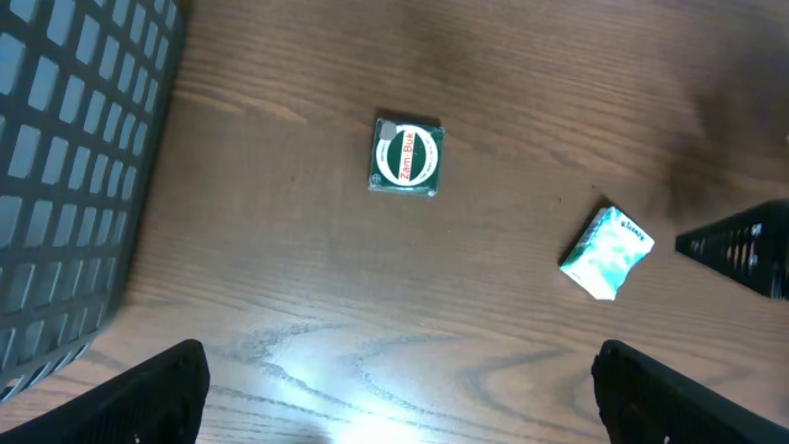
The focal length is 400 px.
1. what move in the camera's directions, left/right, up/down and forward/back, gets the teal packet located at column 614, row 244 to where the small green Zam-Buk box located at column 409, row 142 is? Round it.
19 cm to the left, 9 cm up, 1 cm back
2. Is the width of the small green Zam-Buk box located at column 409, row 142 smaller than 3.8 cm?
No
